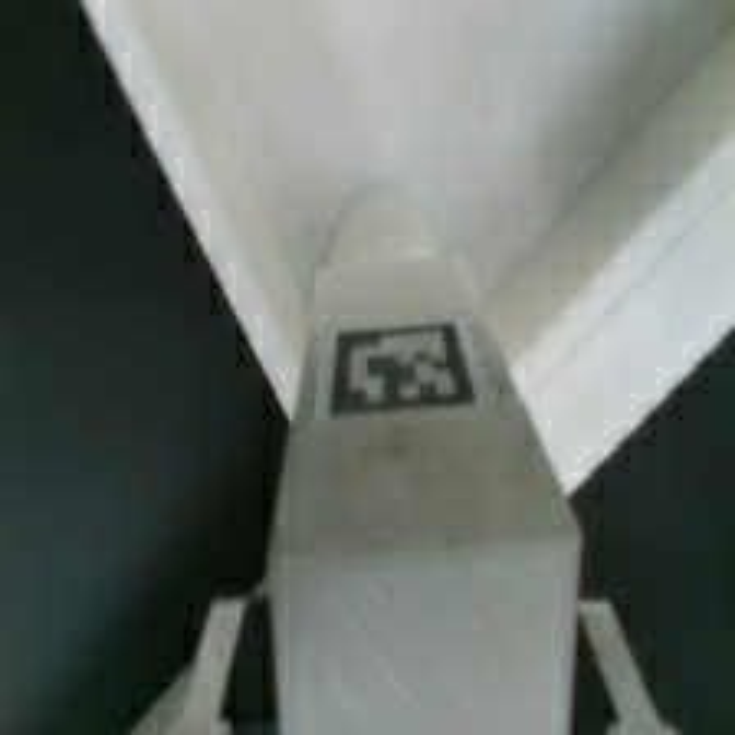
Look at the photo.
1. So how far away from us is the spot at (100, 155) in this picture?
I'd estimate 135 millimetres.
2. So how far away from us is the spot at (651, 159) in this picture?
I'd estimate 131 millimetres.
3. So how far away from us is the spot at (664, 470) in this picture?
I'd estimate 168 millimetres.
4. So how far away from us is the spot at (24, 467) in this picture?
I'd estimate 155 millimetres.
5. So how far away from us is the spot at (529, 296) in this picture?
I'd estimate 135 millimetres.
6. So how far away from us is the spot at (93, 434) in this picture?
I'd estimate 153 millimetres.
